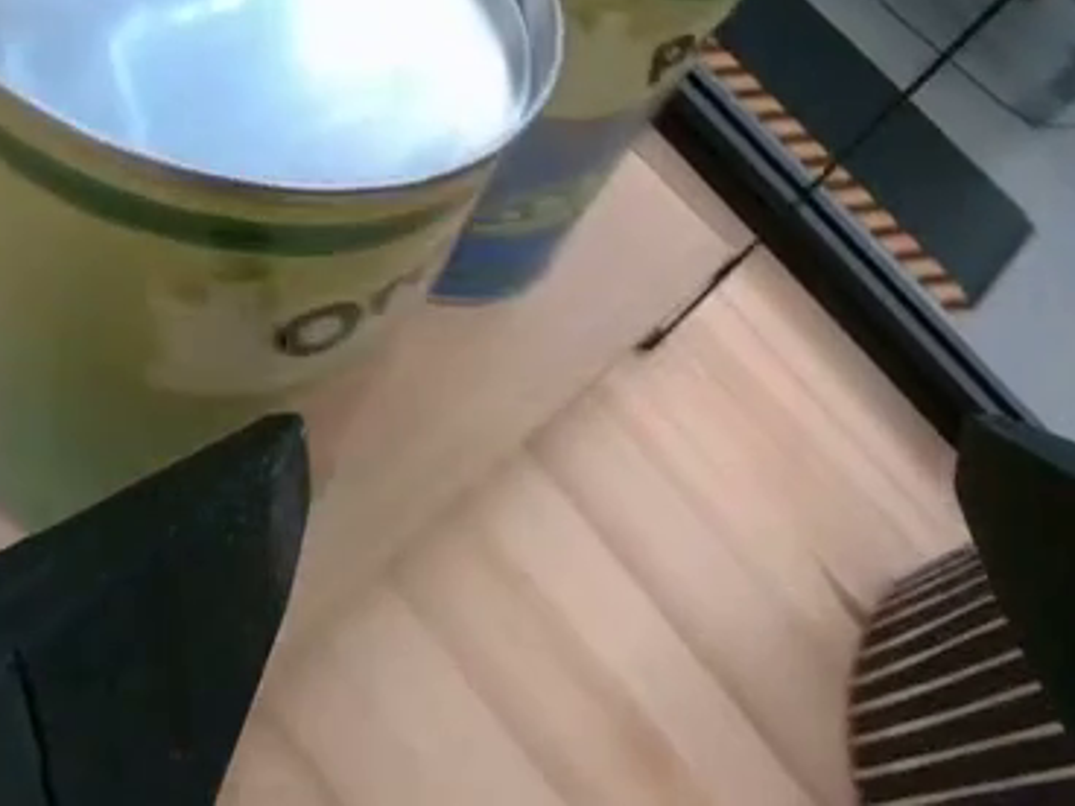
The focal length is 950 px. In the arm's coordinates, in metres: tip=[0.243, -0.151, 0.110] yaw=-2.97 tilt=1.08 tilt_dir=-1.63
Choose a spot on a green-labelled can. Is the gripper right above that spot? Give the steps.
Green-labelled can: at (217, 135)
Spot straight below the gripper: (388, 704)
Error right in the picture ≈ -0.054 m
Error up in the picture ≈ 0.017 m
Picture right, in the arm's axes = (cos(yaw), sin(yaw)) = (cos(-2.97), sin(-2.97)) = (-0.985, -0.171)
Picture up, in the arm's axes = (-sin(yaw), cos(yaw)) = (0.171, -0.985)
Move = error right · picture right + error up · picture up = -0.054 · (-0.985, -0.171) + 0.017 · (0.171, -0.985) = (0.056, -0.008) m
Target = tip + move = (0.243, -0.151) + (0.056, -0.008) = (0.299, -0.159) m
Distance to move = √(0.056² + (-0.008)²) = 0.057 m
Lined up (within 0.02 m)? 0.057 ≥ 0.02, so no
